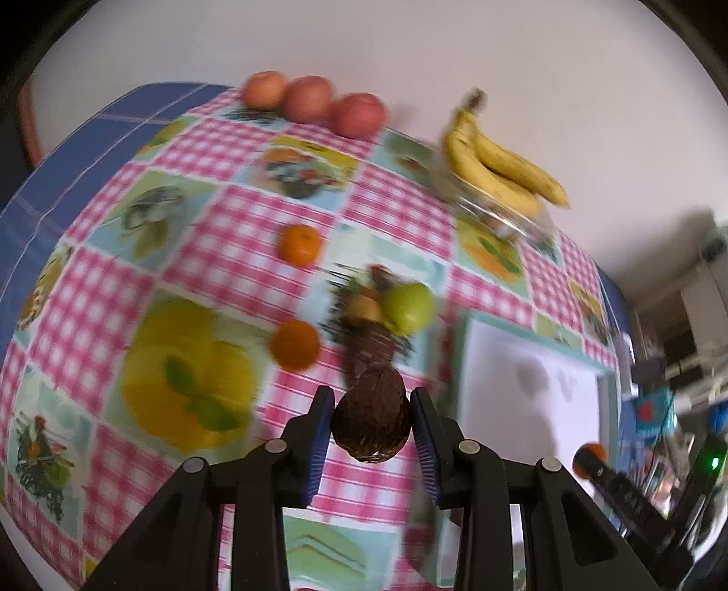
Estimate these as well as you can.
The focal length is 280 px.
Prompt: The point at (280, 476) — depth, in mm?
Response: 65 mm

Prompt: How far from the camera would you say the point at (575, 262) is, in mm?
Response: 409 mm

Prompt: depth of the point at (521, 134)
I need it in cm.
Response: 32.1 cm

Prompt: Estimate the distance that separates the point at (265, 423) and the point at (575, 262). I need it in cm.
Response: 54.3 cm

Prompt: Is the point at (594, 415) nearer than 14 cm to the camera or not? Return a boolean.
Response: False

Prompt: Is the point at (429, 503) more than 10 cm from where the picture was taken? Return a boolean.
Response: True

